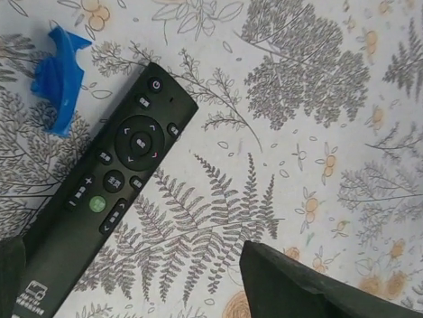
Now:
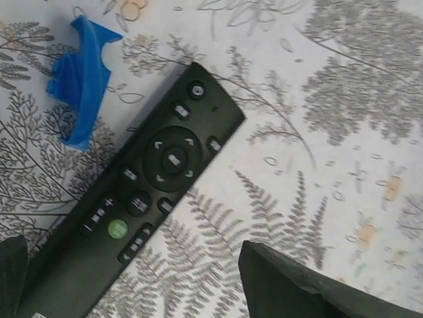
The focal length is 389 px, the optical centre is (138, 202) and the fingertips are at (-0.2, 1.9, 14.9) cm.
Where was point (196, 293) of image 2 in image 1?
[169, 263]
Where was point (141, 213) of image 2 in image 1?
[116, 190]
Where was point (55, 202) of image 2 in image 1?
[42, 185]
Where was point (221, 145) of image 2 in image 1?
[179, 131]
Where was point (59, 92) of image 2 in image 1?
[43, 90]
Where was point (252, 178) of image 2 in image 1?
[209, 159]
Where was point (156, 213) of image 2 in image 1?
[129, 190]
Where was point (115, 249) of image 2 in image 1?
[97, 221]
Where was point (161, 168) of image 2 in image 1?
[131, 150]
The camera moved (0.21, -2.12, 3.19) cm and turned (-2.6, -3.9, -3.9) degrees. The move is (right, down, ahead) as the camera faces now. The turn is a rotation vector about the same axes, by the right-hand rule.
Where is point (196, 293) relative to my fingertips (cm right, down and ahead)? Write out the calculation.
Match in image 1: (169, 263)
Lens distortion: small
With the camera's turn undone = (169, 263) rotated by (2.6, 3.9, 3.9) degrees = (192, 248)
Disparity in y = 248 - 293 = -45 px
Pixels from centre = 248 - 202 = 46 px
Depth = (focal length * move down - pixels from centre * move ahead) / disparity = (389 * (-2.12) - 46 * 3.19) / (-45) = (-824.68 - 146.74) / (-45) = -971.42 / (-45) = 21.6 cm
Right of the camera = (x - centre x) * depth / focal length = (196 - 138) * 21.6 / 389 = 3.2 cm
Down from the camera = (y - centre y) * depth / focal length = (293 - 202) * 21.6 / 389 = 5.1 cm
Offset = (right, down, depth) - fingertips = (3.2, 5.1, 21.6) - (-0.2, 1.9, 14.9) = (3.4, 3.2, 6.7) cm
Between the fingers? no
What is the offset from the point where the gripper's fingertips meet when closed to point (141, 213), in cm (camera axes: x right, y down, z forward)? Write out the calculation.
Match in image 1: (116, 190)
Lens distortion: small
With the camera's turn undone = (116, 190) rotated by (2.6, 3.9, 3.9) degrees = (144, 172)
Disparity in y = 172 - 213 = -41 px
Pixels from centre = 172 - 202 = -30 px
Depth = (focal length * move down - pixels from centre * move ahead) / disparity = (389 * (-2.12) - (-30) * 3.19) / (-41) = (-824.68 - (-95.7)) / (-41) = -728.98 / (-41) = 17.8 cm
Right of the camera = (x - centre x) * depth / focal length = (141 - 138) * 17.8 / 389 = 0.1 cm
Down from the camera = (y - centre y) * depth / focal length = (213 - 202) * 17.8 / 389 = 0.5 cm
Offset = (right, down, depth) - fingertips = (0.1, 0.5, 17.8) - (-0.2, 1.9, 14.9) = (0.3, -1.4, 2.9) cm
Between the fingers? no
